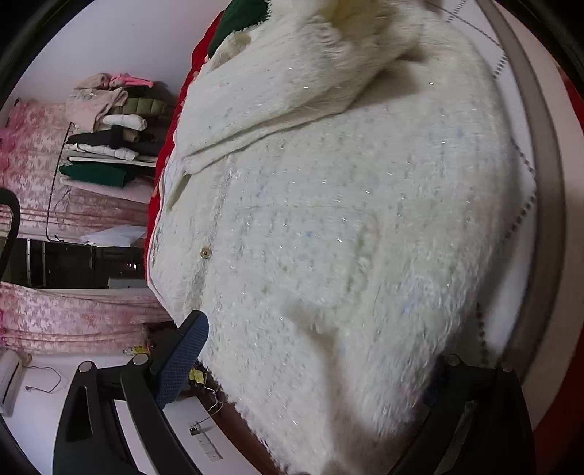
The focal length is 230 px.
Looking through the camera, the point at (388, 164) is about 10.7 centimetres away.
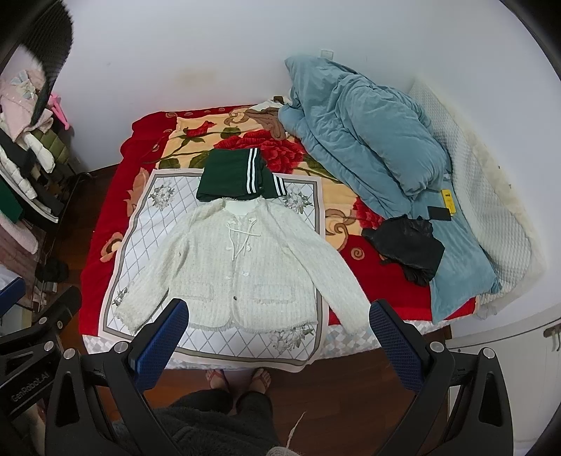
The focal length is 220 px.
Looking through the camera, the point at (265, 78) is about 115.2 centimetres away.
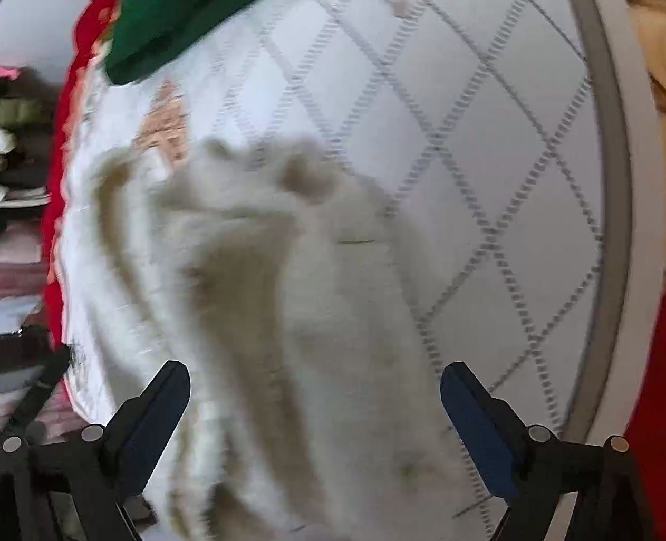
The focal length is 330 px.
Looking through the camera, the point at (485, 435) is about 7.1 centimetres away.
